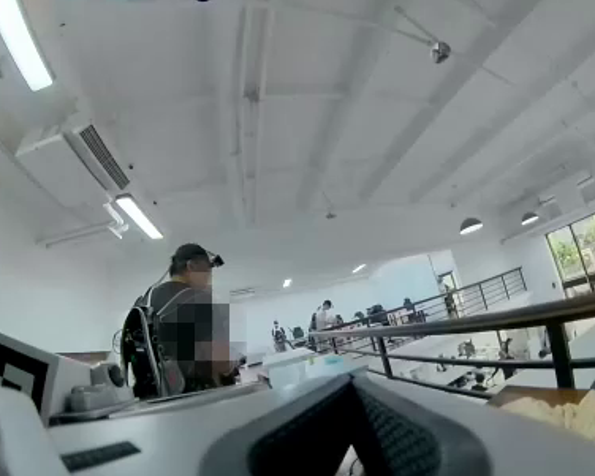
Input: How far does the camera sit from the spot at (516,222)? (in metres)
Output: 4.795
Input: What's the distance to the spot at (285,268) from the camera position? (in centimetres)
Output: 486.2
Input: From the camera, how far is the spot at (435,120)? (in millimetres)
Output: 3024
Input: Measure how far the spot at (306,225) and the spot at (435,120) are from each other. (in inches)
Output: 122.4
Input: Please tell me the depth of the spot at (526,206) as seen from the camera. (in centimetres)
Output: 449.9
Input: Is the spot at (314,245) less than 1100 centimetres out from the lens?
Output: Yes
